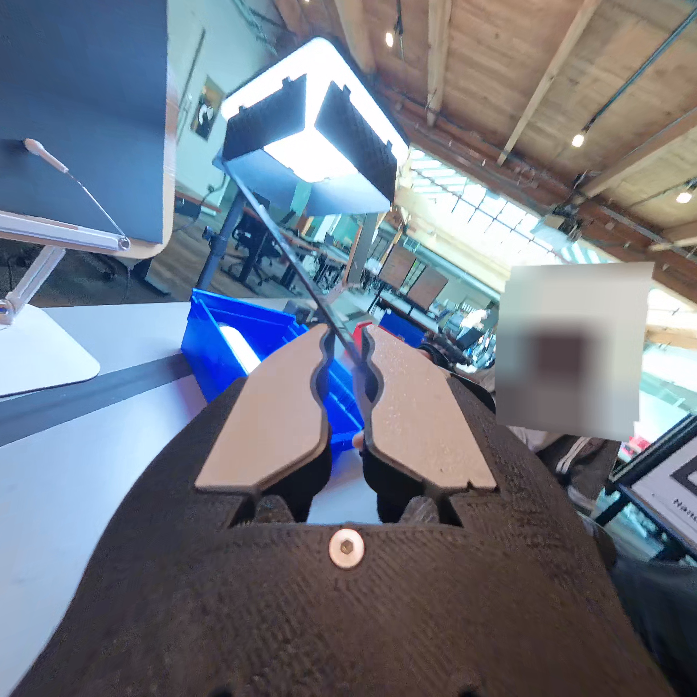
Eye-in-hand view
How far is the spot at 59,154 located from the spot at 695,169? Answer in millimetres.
Roughly 4967 mm
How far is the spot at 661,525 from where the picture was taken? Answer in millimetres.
Roughly 577 mm
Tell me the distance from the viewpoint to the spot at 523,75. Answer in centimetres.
Roughly 313.8 cm
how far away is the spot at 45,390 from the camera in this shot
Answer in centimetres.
Roughly 30.2 cm
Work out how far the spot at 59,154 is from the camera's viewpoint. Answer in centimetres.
Roughly 25.6 cm
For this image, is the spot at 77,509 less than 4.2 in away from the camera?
Nope
